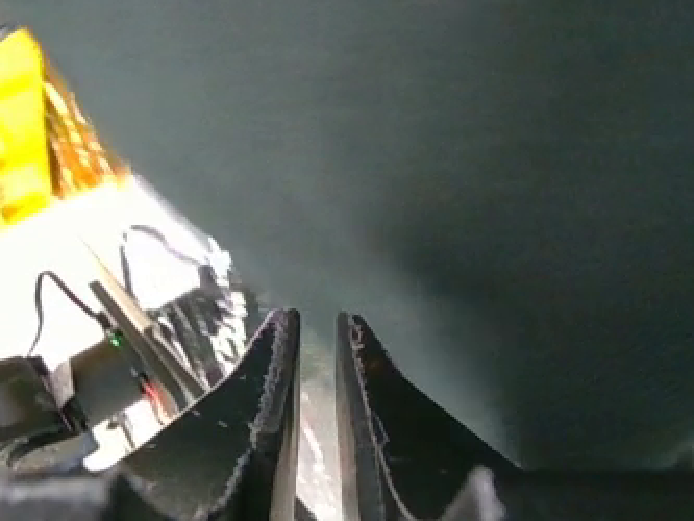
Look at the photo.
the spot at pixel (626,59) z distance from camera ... 10.1 cm
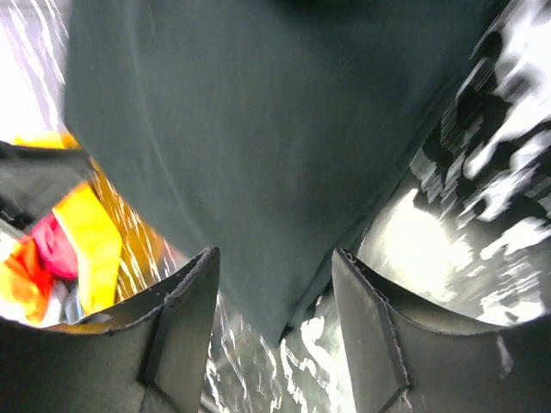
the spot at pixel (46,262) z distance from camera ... 55.2 cm
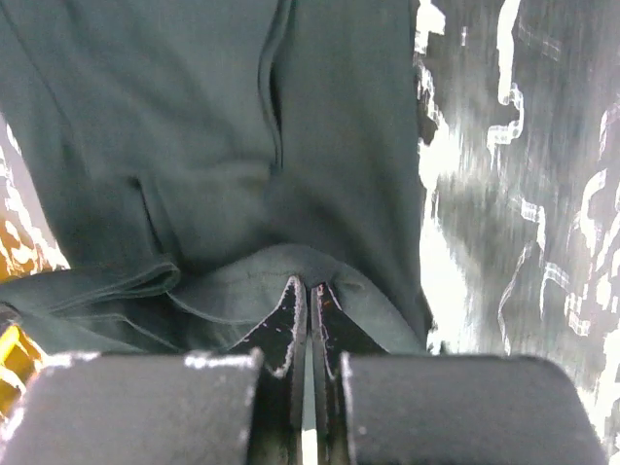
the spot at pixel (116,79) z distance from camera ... 23.3 cm
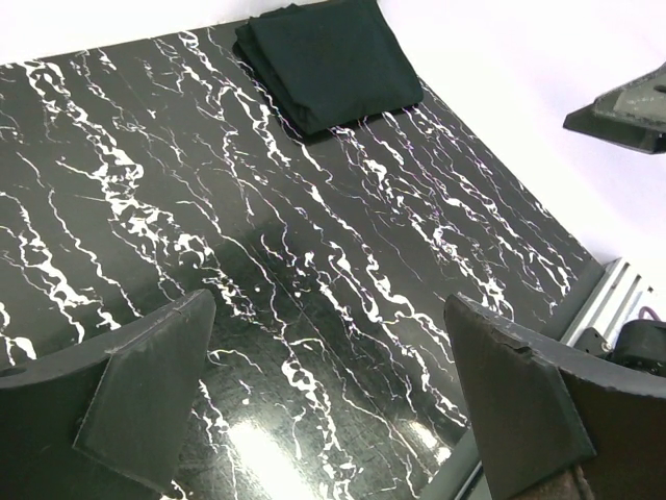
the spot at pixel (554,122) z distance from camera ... 72.6 cm
